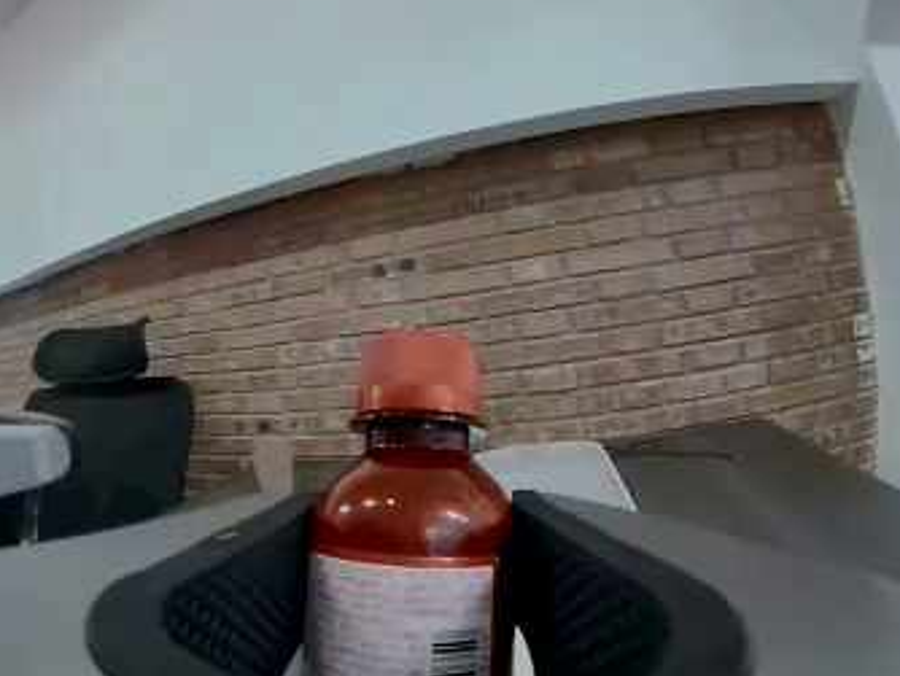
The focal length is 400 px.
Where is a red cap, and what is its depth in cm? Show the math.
Pixel: (410, 373)
Endpoints: (358, 372), (477, 377)
Span in the image = √((477 − 358)² + (377 − 372)²) = 119 px
Physical span ≈ 2.8 cm
Distance = focal length × physical span ÷ span in the image = 400 × 2.8 ÷ 119 = 9.4 cm
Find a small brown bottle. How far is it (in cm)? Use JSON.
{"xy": [400, 583], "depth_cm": 6.9}
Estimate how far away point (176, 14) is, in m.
1.036
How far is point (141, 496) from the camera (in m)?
0.792
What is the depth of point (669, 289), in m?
0.791
